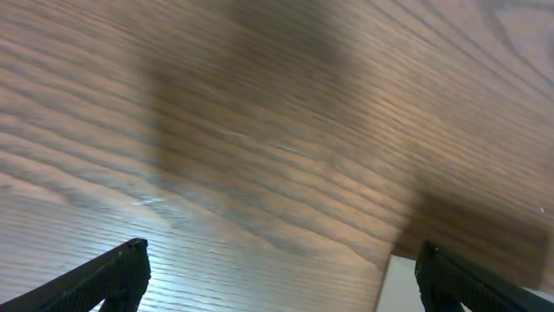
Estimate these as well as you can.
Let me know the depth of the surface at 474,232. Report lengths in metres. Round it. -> 0.25 m
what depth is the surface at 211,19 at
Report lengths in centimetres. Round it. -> 18 cm
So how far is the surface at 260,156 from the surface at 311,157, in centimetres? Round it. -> 4 cm
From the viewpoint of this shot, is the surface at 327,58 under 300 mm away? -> yep
